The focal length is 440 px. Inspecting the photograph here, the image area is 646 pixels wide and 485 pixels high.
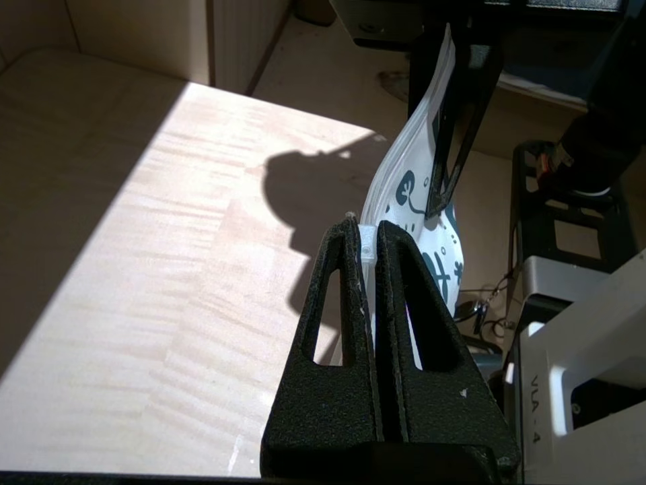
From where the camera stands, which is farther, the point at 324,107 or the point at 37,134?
the point at 324,107

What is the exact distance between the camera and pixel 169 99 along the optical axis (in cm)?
40.4

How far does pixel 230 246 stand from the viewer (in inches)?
12.75

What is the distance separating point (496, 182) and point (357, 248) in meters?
1.596

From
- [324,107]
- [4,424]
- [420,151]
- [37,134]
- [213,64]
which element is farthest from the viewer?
[324,107]

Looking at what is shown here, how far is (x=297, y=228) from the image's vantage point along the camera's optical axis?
13.54 inches

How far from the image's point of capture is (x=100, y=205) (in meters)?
0.326

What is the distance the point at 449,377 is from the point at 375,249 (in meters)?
0.046

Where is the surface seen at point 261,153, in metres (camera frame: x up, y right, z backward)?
(0.078, -0.054, -0.384)

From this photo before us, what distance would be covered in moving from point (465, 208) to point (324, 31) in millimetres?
1057

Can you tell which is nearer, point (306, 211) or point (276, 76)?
point (306, 211)

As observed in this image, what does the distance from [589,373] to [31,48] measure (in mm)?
589

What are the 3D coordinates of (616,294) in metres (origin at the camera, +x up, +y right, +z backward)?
(-0.040, 0.225, -0.329)

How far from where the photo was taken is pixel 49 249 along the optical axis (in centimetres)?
29.9

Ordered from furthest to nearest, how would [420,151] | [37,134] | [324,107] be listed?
[324,107], [37,134], [420,151]

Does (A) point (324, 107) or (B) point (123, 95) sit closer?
(B) point (123, 95)

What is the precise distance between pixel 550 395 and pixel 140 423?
1.120 ft

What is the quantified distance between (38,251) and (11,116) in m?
0.141

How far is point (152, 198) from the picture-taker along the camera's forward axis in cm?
33.8

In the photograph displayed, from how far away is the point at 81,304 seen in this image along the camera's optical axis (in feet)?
0.922

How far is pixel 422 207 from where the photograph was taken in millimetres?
173

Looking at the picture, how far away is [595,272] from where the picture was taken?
51.0cm

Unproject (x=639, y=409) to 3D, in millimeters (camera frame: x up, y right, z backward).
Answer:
(-108, 206, -276)
